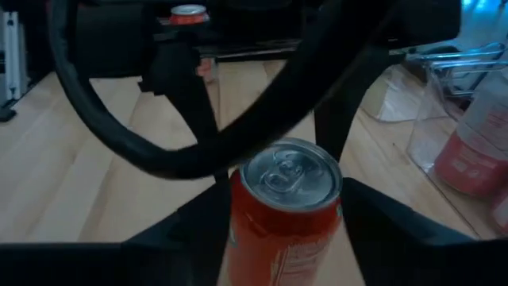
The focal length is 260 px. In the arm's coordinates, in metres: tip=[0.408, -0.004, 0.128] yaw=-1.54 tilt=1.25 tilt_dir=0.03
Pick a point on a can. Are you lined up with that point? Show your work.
Can: at (286, 183)
Where the gripper would land if lowered straight down: (279, 210)
Offset right in the image ~ 0.006 m
Offset up in the image ~ 0.017 m
Image right, in the arm's axes = (cos(yaw), sin(yaw)) = (cos(-1.54), sin(-1.54)) = (0.031, -1.000)
Image up, in the arm's axes = (-sin(yaw), cos(yaw)) = (1.000, 0.031)
Move = offset right * image right + offset up * image up = 0.006 * (0.031, -1.000) + 0.017 * (1.000, 0.031) = (0.017, -0.005) m
Target = tip + move = (0.408, -0.004) + (0.017, -0.005) = (0.425, -0.009) m
Distance to move = sqrt(0.017**2 + (-0.005)**2) = 0.018 m
Lined up (within 0.02 m)? 0.018 < 0.02, so yes
